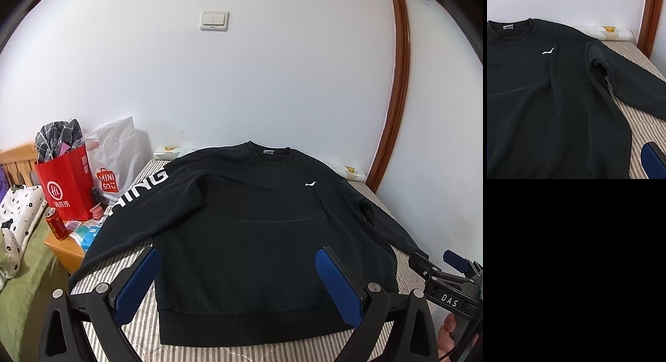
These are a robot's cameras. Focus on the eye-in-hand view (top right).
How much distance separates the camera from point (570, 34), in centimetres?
Around 63.0 cm.
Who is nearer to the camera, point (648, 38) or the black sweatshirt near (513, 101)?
Should be the black sweatshirt near (513, 101).
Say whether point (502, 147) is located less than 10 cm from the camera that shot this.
nope
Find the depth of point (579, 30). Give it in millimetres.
I'd say 663 mm.
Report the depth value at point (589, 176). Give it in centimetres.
24.8 cm.
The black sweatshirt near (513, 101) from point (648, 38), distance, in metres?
Roughly 0.624 m.
